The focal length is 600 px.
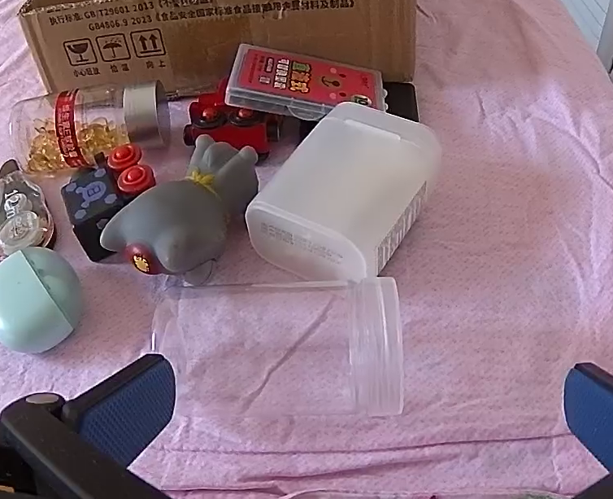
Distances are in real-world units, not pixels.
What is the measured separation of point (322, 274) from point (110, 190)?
0.381ft

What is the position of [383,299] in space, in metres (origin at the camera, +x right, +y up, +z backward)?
(0.035, -0.023, -0.273)

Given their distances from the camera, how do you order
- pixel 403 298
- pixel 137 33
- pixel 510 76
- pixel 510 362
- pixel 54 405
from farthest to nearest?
pixel 510 76 > pixel 137 33 > pixel 403 298 > pixel 510 362 > pixel 54 405

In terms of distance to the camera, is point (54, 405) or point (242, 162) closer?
point (54, 405)

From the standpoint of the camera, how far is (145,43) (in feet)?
1.156

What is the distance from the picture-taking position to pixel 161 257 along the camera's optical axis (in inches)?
9.99

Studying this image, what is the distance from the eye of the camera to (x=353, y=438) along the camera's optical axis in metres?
0.230

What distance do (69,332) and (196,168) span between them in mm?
100

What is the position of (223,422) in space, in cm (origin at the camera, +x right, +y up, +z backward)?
(-3.4, -7.0, -23.9)

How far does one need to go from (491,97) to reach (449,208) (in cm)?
10.4

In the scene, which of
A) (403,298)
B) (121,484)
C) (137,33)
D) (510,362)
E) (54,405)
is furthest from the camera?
(137,33)

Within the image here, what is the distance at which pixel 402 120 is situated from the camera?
29.0 centimetres

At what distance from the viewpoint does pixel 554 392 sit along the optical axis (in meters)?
0.233

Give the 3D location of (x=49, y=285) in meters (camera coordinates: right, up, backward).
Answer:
(-0.122, -0.018, -0.269)

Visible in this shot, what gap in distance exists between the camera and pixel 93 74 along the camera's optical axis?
14.62 inches

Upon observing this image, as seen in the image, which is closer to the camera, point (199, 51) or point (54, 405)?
point (54, 405)

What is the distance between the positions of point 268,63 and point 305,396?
0.191 metres

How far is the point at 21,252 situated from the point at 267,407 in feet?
0.484

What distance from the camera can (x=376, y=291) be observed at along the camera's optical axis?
27.6 centimetres

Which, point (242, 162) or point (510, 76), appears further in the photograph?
point (510, 76)

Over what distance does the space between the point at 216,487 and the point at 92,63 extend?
0.278m

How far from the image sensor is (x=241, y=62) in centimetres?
33.2

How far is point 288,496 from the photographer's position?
0.211 metres
